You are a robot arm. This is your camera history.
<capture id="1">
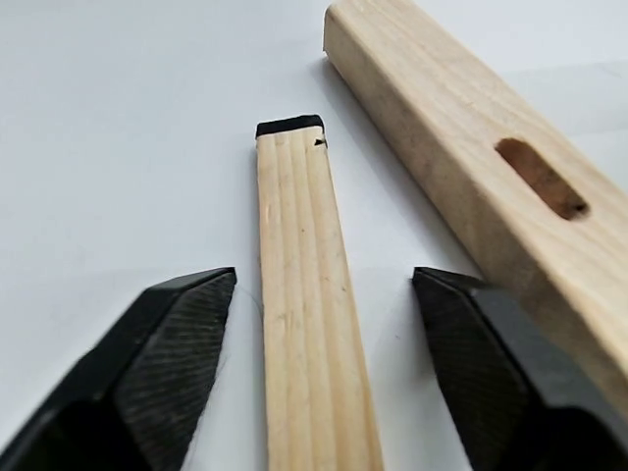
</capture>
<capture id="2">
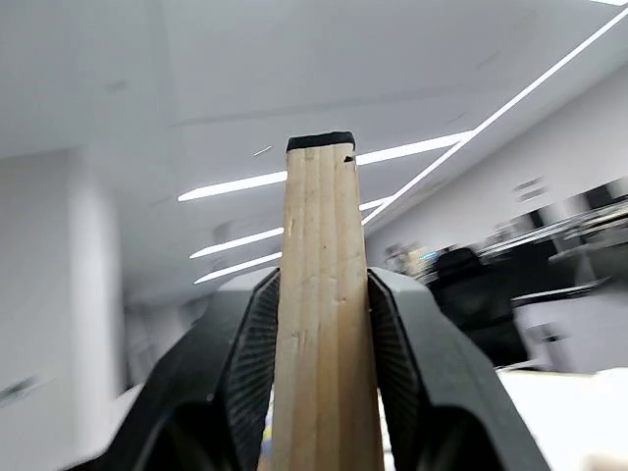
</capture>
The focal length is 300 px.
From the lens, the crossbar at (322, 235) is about 10.2 centimeters away.
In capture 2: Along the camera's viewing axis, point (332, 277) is 9.4 centimeters out.
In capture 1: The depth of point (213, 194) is 12.0 centimeters.
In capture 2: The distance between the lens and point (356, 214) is 10.7 centimeters.
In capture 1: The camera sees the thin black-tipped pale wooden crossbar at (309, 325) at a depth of 8.3 centimeters.
